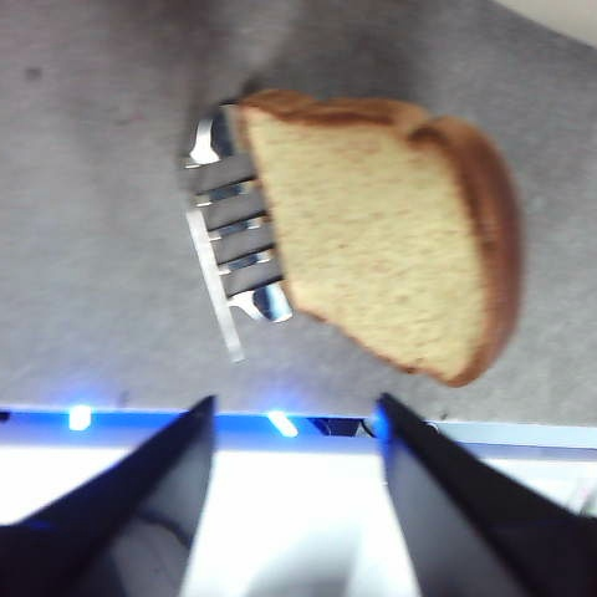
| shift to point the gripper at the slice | 3.4 cm right and 3.3 cm up |
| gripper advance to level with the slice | 8.7 cm |
